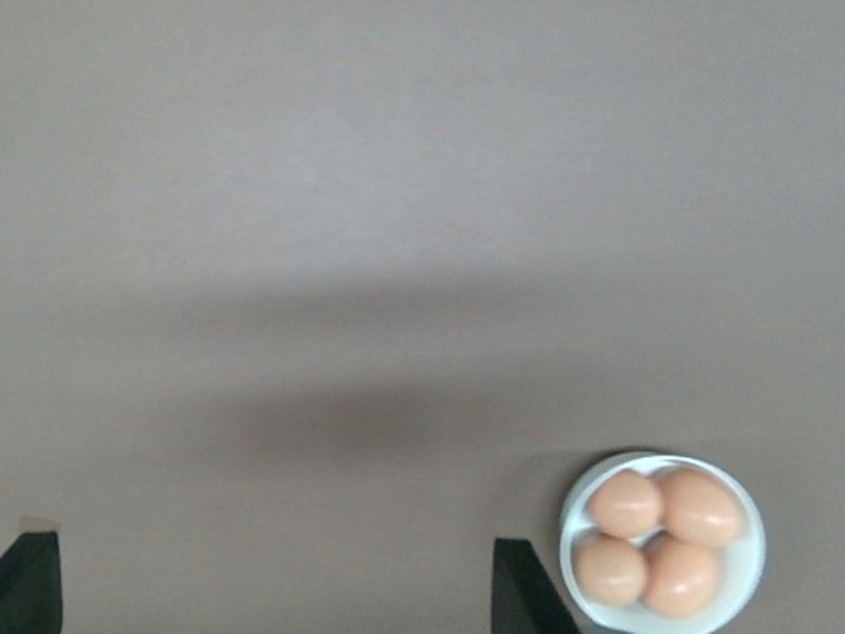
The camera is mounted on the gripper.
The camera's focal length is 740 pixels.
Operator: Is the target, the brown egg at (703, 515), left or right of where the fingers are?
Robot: right
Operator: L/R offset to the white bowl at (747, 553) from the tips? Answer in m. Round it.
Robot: 0.27 m right
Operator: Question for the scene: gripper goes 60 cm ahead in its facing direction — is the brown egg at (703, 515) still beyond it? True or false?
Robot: false
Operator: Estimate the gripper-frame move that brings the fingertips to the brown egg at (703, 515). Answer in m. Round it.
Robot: 0.24 m right, then 0.11 m down, then 0.26 m forward
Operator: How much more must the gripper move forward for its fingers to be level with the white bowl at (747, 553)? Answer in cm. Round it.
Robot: 27 cm
